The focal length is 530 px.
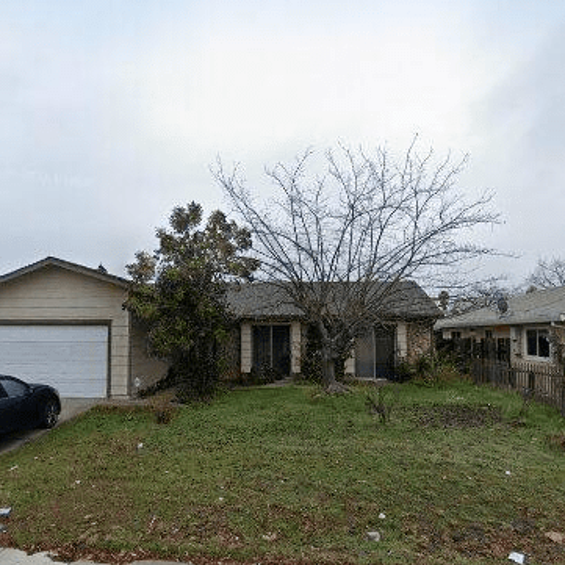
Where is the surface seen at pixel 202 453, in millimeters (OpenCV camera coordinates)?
(-1284, 2755, 8158)

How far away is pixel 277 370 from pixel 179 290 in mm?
7964

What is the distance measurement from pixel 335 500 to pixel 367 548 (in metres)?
1.20

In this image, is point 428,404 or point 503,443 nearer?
point 503,443

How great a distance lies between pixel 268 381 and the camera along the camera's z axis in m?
19.4

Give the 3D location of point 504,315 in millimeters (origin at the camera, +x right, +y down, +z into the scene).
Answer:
(8943, 1434, 21667)

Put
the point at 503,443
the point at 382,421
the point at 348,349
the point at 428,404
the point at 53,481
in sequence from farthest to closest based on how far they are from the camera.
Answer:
the point at 348,349 > the point at 428,404 > the point at 382,421 > the point at 503,443 > the point at 53,481

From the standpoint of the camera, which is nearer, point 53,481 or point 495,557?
point 495,557

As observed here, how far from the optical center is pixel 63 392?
13.9 m

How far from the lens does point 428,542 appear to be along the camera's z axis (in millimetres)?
4958

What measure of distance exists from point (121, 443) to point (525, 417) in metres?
8.56

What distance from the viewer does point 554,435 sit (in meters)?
9.48

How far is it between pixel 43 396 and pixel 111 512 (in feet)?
17.9

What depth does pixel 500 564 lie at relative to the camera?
14.9ft

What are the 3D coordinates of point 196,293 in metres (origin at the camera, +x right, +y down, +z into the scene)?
(-2.22, 0.33, 13.42)

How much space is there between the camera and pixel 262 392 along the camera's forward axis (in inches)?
639

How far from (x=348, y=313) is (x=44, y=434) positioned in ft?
30.4

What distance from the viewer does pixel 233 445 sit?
8.69 metres

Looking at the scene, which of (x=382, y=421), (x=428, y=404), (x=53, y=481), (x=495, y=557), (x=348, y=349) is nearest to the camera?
(x=495, y=557)

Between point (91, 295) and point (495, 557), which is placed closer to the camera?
point (495, 557)

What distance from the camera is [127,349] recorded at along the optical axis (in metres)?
14.0

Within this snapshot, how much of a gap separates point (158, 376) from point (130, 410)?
413 centimetres

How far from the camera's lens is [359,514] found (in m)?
5.58
